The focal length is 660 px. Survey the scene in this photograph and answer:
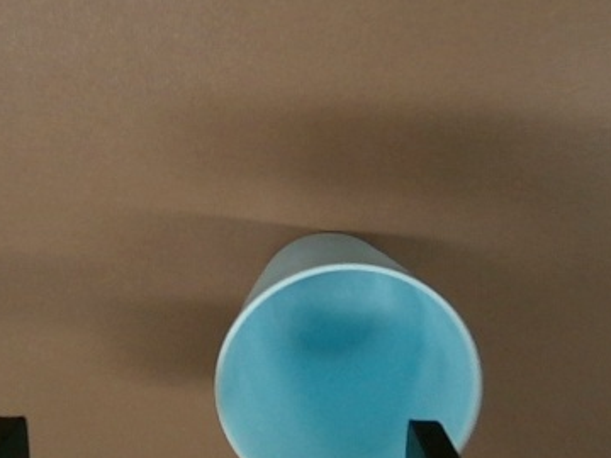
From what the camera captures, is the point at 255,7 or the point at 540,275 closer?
the point at 255,7

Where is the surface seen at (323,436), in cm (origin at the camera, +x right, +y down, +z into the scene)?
(0.6, 7.1, 22.8)

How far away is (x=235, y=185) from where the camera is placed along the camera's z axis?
260 mm

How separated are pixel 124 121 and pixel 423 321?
137 millimetres

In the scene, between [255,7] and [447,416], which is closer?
[447,416]

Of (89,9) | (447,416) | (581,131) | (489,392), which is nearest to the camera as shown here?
(447,416)

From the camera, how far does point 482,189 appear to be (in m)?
0.266

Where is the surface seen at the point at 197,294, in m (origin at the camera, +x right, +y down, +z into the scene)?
(-0.045, 0.027, 0.269)

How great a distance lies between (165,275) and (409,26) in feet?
0.451

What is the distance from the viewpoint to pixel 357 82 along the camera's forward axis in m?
0.254

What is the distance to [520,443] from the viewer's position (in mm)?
290

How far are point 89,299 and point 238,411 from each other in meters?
0.097

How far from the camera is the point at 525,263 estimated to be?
10.76 inches

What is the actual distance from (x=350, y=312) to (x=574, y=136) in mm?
112

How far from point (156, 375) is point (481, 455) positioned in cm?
14.3

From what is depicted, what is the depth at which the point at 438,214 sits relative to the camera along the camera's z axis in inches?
10.52

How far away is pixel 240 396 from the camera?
0.212 meters

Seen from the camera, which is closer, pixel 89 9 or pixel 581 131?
pixel 89 9

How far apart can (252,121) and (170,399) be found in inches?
4.81

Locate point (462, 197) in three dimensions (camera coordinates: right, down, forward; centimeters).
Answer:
(6.2, -1.3, 26.6)

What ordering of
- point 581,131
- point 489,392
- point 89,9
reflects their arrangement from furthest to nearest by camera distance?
point 489,392
point 581,131
point 89,9

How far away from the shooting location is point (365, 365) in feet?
0.871

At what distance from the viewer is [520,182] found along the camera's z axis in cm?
26.6
